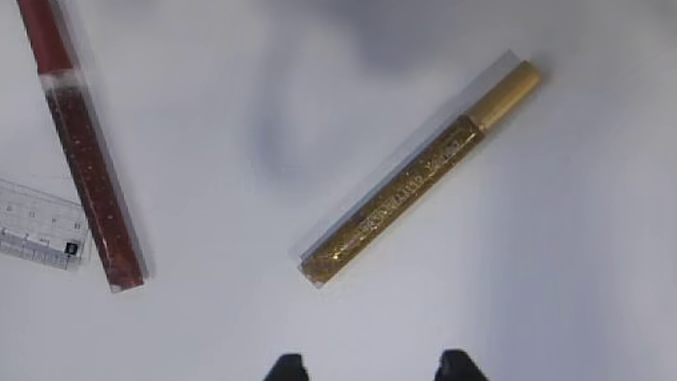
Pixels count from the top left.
Seen from the wrist camera, if a straight sideways move brings the gripper against the gold glitter glue pen seen at 467,132, which side of the gold glitter glue pen seen at 467,132, right or left, stays untouched? Answer: Right.
Viewing this image upside down (turned, not mirrored), which side of the red glitter glue pen seen at 60,79 is the gold glitter glue pen seen at 467,132 on, right or left? Answer: Left.
